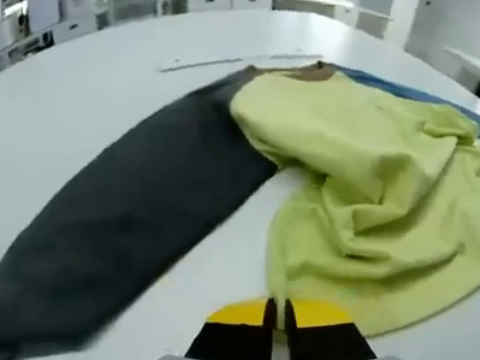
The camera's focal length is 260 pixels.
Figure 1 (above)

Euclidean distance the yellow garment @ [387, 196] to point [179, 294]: 14.1 centimeters
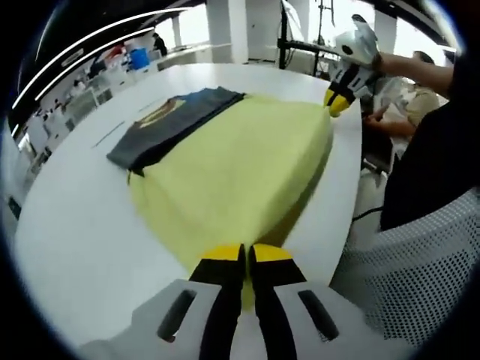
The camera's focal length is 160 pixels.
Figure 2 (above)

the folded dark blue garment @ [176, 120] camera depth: 30.5 centimeters
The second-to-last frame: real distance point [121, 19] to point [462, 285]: 231.6 centimeters
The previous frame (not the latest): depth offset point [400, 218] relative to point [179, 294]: 2.4 centimeters
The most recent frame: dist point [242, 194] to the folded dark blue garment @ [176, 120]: 24.1 centimeters
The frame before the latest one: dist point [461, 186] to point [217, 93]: 26.7 centimeters
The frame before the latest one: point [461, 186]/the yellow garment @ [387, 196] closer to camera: the yellow garment @ [387, 196]
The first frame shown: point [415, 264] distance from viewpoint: 12.0 centimeters
